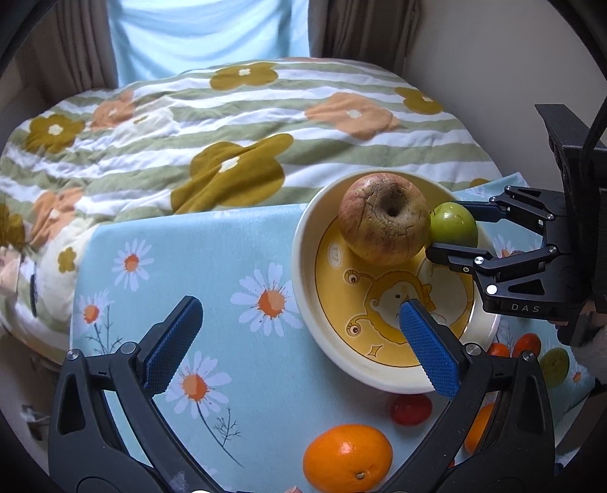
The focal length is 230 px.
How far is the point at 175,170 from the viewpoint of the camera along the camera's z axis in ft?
1.632

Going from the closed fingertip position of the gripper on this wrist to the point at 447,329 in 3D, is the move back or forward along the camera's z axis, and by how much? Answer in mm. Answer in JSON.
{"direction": "back", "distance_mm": 56}

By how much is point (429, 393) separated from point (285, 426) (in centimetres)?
12.1

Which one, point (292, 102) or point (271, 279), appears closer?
point (271, 279)

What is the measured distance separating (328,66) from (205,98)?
52.8cm

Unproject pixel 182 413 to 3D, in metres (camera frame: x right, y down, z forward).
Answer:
(-0.094, 0.143, 0.123)

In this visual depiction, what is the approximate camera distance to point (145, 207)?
0.439 metres

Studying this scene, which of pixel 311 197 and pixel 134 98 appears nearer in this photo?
pixel 311 197

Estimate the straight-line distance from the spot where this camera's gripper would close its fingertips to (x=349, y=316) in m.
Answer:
0.062

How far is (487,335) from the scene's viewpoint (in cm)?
13.5

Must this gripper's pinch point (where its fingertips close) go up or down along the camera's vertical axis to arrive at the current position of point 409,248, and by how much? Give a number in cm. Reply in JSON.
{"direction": "up", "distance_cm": 2.3}

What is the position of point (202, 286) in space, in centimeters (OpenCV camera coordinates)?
(-8.4, 4.6, 18.1)

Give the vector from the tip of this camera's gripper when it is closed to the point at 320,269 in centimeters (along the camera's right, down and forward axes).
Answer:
(1.5, -0.5, 5.6)

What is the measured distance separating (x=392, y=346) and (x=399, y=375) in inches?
1.08

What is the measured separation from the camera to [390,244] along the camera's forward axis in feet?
0.486

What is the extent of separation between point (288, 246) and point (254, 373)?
4.41 inches

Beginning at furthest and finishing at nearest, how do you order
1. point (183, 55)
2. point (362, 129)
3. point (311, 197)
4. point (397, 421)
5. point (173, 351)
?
point (183, 55), point (362, 129), point (311, 197), point (397, 421), point (173, 351)

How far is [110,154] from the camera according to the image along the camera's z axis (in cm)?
52.6

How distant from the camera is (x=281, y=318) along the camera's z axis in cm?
17.3

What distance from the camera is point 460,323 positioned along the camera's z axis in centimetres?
16.6

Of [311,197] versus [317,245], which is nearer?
[317,245]

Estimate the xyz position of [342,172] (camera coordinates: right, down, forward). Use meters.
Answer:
(0.089, -0.133, 0.508)

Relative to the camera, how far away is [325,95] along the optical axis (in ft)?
2.265

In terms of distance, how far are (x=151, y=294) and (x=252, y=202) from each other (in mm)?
293

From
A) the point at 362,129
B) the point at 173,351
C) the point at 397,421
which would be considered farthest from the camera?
the point at 362,129

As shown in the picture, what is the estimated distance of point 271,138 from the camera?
1.751 ft

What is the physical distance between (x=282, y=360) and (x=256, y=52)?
55.99 inches
